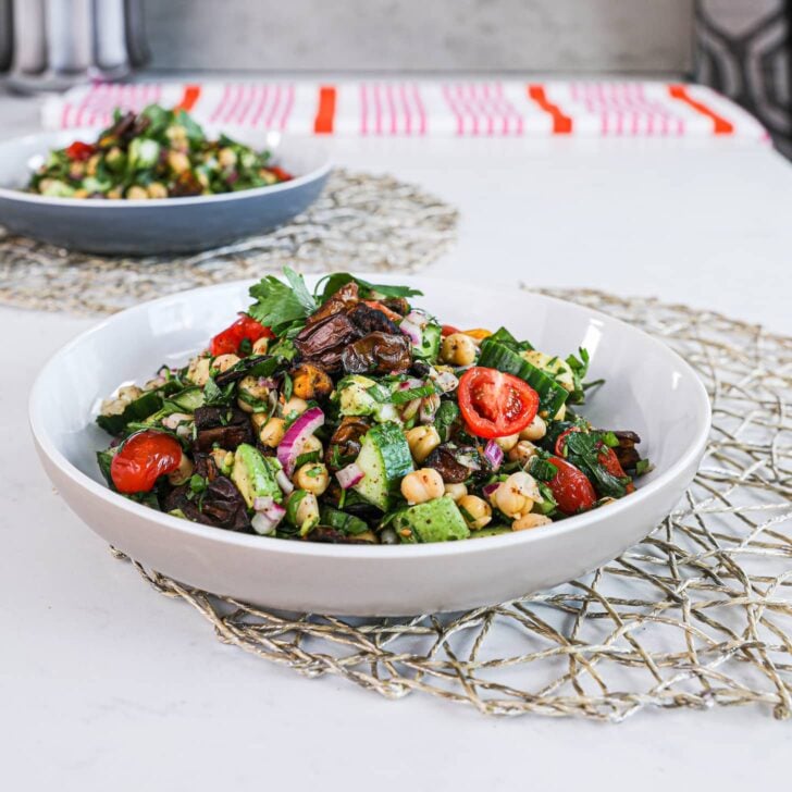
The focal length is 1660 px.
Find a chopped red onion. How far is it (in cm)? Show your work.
Pixel: (298, 437)
Edge pixels: (282, 465), (317, 407)
Span in the image = √((317 - 282)² + (465 - 407)²) = 68 px
Real span ≈ 2.3 cm
Distance = focal length · real span / span in the image = 1660 · 2.3 / 68 = 56.1 cm
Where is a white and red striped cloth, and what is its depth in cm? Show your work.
Pixel: (430, 107)
Edge pixels: (49, 101), (762, 128)
Span in the image = √((762 - 49)² + (128 - 101)²) = 714 px
Real span ≈ 57.6 cm
Distance = focal length · real span / span in the image = 1660 · 57.6 / 714 = 133.9 cm
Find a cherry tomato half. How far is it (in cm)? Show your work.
Pixel: (495, 403)
Edge pixels: (459, 388), (533, 417)
Span in the image = √((533 - 459)² + (417 - 388)²) = 79 px
Real span ≈ 2.8 cm
Distance = focal length · real span / span in the image = 1660 · 2.8 / 79 = 58.8 cm
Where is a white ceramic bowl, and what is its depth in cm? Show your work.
Pixel: (373, 569)
Edge pixels: (41, 460), (700, 455)
Span in the image = √((700 - 41)² + (460 - 455)²) = 659 px
Real span ≈ 21.2 cm
Distance = focal length · real span / span in the image = 1660 · 21.2 / 659 = 53.4 cm
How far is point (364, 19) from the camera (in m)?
1.717
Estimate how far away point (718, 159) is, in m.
1.198
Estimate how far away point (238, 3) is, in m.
1.698
